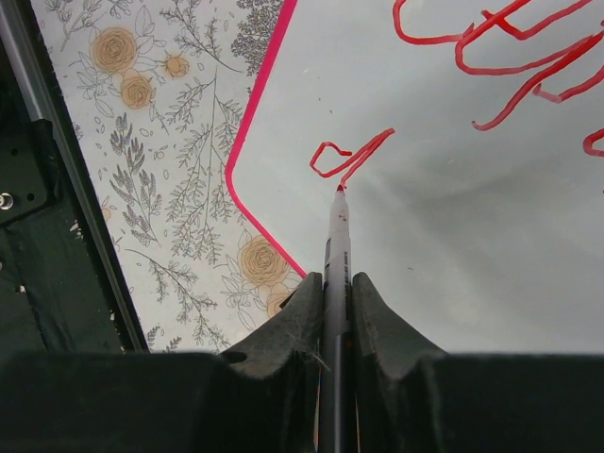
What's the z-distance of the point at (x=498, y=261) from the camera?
Depth: 17.7 cm.
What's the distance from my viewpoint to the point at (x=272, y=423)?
Depth: 5.3 cm.
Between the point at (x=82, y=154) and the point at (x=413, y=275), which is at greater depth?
My answer is the point at (x=82, y=154).
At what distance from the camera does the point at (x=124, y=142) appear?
That's 34.8 cm.
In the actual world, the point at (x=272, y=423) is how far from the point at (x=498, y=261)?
Roughly 15.5 cm in a straight line.
